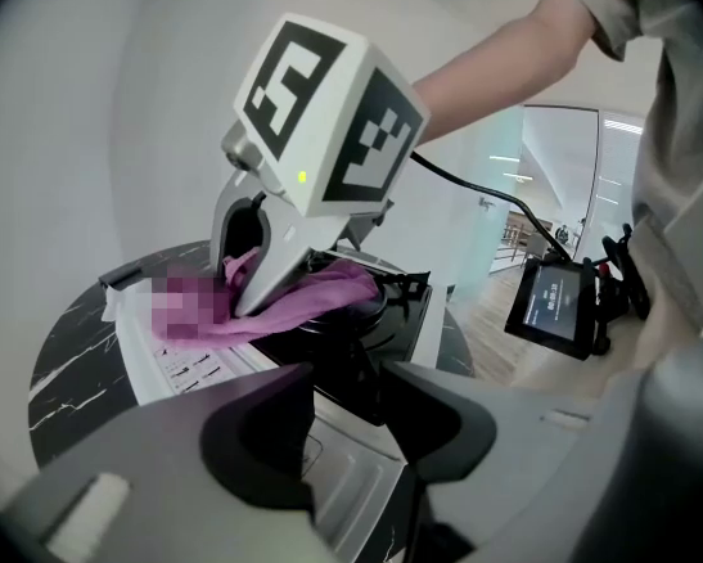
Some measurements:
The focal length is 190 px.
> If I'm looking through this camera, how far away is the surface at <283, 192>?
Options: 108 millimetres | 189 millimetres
108 millimetres
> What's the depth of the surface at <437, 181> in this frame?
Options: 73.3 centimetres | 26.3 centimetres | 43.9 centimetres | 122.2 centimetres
122.2 centimetres
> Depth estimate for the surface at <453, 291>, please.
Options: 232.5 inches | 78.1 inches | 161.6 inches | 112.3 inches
78.1 inches
